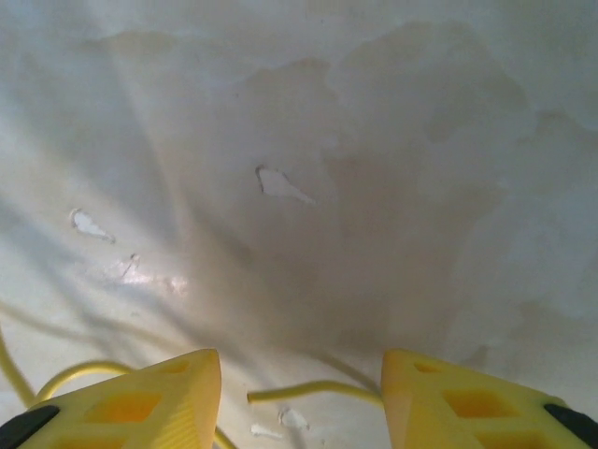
From the camera's viewpoint, the closer of the spot at pixel column 495, row 175 and the spot at pixel column 381, row 424 is the spot at pixel column 495, row 175.
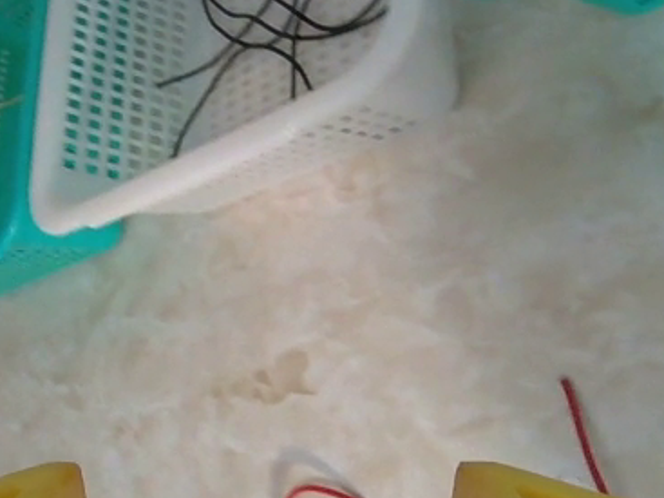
From the camera's viewpoint, the closer of the spot at pixel column 290, row 386 and the spot at pixel column 657, row 256 is the spot at pixel column 657, row 256.
